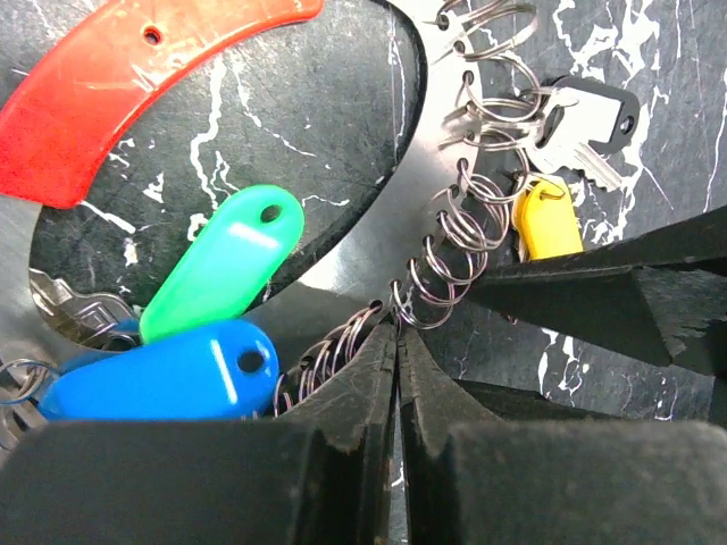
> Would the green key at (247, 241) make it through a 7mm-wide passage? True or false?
False
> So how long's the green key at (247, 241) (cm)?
Approximately 4.0cm
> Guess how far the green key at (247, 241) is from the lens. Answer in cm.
Approximately 10.8cm
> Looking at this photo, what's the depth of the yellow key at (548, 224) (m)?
Approximately 0.166m
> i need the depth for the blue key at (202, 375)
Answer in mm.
Approximately 106mm
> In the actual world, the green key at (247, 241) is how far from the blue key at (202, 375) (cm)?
Approximately 3.1cm
